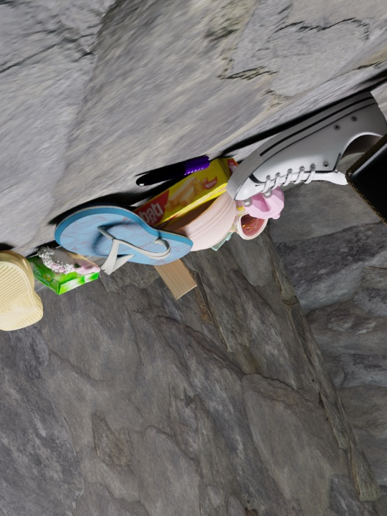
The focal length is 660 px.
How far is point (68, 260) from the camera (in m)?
1.117
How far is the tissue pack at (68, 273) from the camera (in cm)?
120.3
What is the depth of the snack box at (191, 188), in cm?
101.0
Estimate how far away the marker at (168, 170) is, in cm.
82.3
